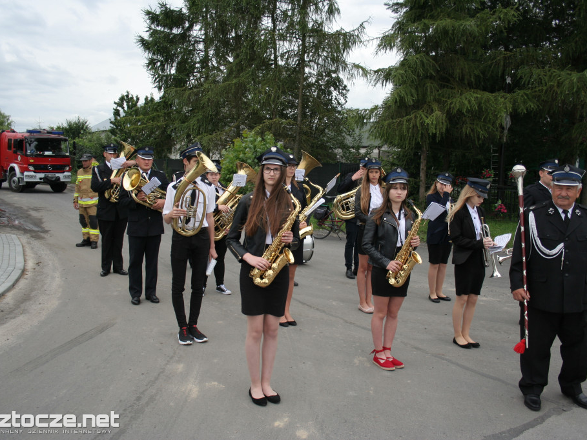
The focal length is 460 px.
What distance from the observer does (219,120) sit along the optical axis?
21.6 meters

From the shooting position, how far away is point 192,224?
5.08 m

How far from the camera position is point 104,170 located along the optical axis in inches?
318

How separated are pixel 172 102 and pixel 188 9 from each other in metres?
5.36

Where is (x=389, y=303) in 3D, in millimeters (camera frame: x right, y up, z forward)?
(943, -825, 4512)

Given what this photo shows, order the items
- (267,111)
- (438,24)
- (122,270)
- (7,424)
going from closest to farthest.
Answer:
(7,424) → (122,270) → (438,24) → (267,111)

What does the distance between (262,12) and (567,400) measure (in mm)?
18856

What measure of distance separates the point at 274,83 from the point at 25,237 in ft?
35.9

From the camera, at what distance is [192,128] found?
21.7 m

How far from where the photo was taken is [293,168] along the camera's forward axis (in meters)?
5.92

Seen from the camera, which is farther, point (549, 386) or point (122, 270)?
point (122, 270)

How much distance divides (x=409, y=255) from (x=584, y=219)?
1.51 m

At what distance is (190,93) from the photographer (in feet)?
71.7

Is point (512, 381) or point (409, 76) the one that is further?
point (409, 76)

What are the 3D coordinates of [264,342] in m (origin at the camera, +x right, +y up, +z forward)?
(-0.24, -1.03, 3.82)

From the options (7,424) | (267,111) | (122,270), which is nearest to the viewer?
(7,424)

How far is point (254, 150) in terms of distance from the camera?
15.4 m

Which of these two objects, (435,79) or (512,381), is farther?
(435,79)

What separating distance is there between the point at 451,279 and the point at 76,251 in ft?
25.7

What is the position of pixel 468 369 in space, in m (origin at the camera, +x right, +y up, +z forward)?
(1.75, -1.50, 4.58)

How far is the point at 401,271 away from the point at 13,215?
49.4 feet

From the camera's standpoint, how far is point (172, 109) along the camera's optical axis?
24.7 metres

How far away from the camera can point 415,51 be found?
48.9 ft
